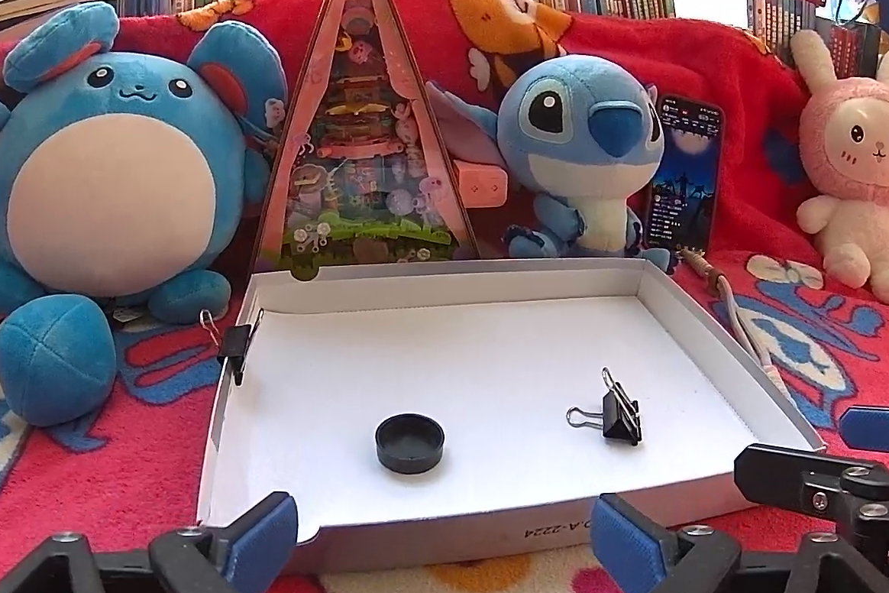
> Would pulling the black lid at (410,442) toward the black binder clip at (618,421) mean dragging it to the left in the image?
no
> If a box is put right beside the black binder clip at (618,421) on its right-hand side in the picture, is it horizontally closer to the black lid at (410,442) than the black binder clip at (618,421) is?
no
